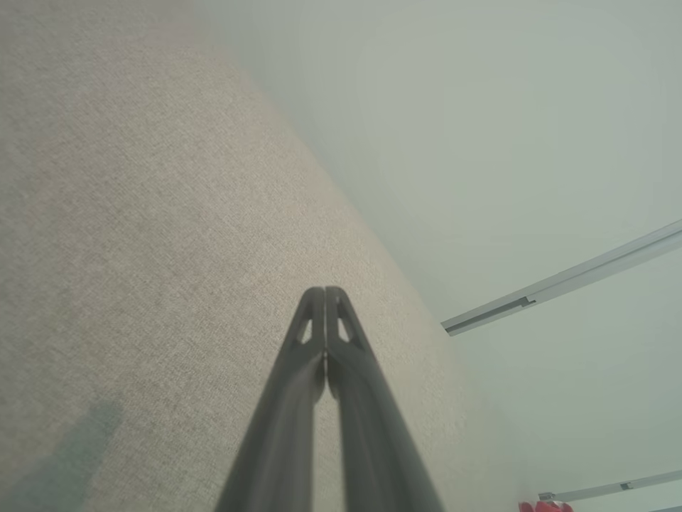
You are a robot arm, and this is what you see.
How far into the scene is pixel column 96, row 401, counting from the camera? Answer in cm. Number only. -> 13
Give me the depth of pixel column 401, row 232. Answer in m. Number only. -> 0.82
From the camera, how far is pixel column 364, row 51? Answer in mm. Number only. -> 605
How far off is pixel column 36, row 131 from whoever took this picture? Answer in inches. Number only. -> 6
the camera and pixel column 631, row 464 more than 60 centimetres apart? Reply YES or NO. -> YES
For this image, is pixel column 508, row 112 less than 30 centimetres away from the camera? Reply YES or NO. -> NO
